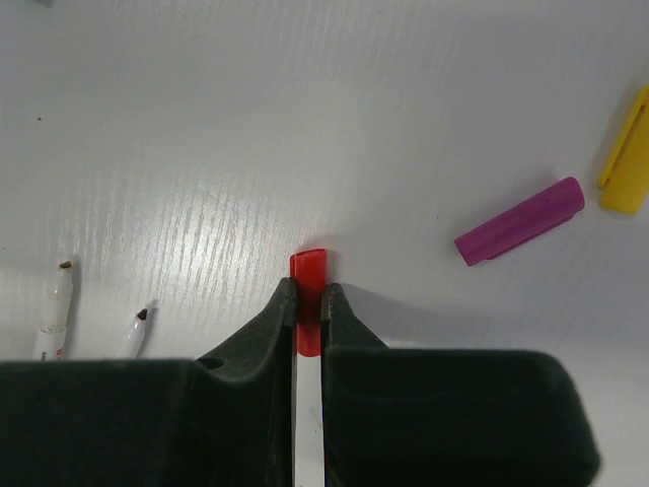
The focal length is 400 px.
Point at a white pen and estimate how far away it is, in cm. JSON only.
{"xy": [51, 339], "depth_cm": 16.4}
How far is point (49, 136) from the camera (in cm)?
14.0
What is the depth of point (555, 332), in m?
0.150
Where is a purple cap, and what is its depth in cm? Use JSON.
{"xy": [555, 205], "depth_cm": 12.7}
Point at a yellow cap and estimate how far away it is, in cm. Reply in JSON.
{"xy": [625, 177], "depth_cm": 12.4}
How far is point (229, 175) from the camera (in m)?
0.140
